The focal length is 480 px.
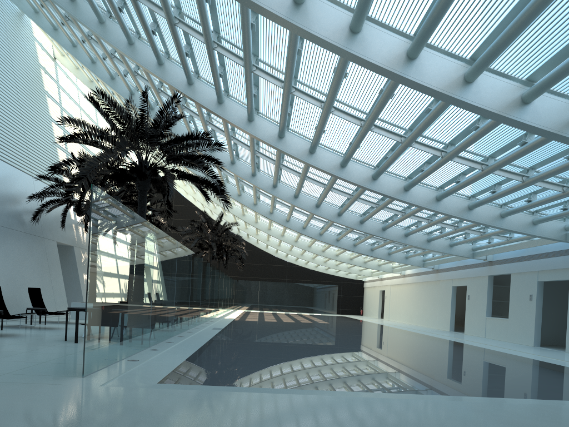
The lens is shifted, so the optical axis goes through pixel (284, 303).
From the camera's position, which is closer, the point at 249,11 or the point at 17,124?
the point at 249,11

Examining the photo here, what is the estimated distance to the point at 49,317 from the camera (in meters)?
19.0

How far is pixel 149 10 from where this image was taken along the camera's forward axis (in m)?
11.4

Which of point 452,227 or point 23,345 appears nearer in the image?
point 23,345

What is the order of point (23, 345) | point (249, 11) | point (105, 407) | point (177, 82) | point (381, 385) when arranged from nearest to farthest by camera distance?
point (105, 407), point (381, 385), point (249, 11), point (23, 345), point (177, 82)

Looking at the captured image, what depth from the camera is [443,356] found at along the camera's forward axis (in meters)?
12.4

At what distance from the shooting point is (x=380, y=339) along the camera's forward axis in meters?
17.1

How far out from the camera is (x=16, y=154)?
18.8m

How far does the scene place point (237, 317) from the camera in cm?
2842

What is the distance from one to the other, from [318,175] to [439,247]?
21.3 feet

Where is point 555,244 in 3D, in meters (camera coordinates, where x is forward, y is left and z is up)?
(15.73, -8.80, 1.93)

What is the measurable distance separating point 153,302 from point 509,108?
7.75 metres

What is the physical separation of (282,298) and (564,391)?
117ft

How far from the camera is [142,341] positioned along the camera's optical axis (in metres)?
9.91

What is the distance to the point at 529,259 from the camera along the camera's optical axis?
56.7ft

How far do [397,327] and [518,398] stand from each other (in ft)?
63.2

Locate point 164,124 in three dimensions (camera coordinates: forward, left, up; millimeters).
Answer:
(13123, 3244, 4843)

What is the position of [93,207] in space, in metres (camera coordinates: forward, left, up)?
(6.67, 2.64, 1.32)

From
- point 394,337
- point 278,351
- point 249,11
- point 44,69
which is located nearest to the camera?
point 249,11

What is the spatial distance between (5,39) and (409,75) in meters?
19.3

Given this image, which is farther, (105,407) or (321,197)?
(321,197)

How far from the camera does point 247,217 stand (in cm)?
3160

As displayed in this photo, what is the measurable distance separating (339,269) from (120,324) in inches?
1212
